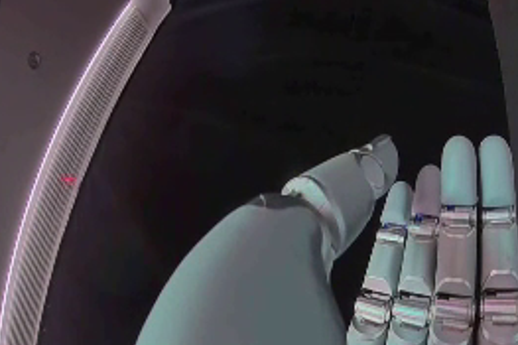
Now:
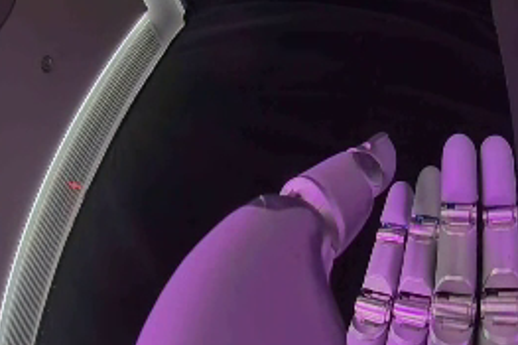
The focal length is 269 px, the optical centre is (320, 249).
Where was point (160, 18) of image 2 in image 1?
[146, 4]
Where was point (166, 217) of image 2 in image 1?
[161, 201]
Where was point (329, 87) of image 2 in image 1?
[320, 60]
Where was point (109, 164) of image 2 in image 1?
[102, 154]
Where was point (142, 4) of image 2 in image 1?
out of view
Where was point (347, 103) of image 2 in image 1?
[338, 74]
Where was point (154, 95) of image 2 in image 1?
[144, 81]
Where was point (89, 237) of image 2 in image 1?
[85, 229]
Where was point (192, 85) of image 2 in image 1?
[181, 68]
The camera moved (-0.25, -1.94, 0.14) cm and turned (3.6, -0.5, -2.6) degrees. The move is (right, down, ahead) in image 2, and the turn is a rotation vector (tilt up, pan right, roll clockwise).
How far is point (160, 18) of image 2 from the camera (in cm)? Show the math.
In image 1: (146, 4)
Lens distortion: too large to triangulate
Depth by eye ~ 125.1 cm
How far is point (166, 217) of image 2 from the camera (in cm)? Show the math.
In image 1: (161, 201)
Lens distortion: too large to triangulate
Depth by eye ~ 94.1 cm
